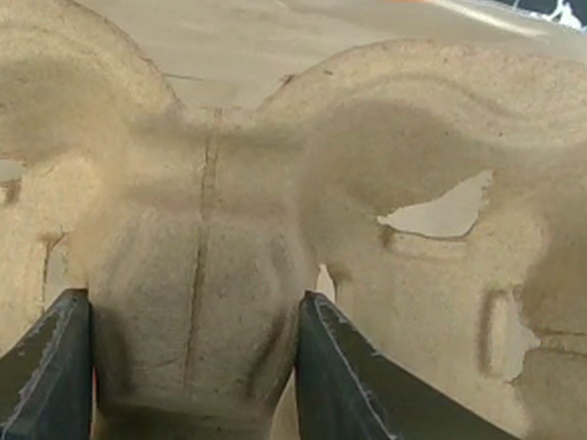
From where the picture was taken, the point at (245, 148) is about 14.1 centimetres away.
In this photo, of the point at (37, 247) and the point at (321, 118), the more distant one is the point at (37, 247).
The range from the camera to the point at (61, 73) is 14.1 centimetres.
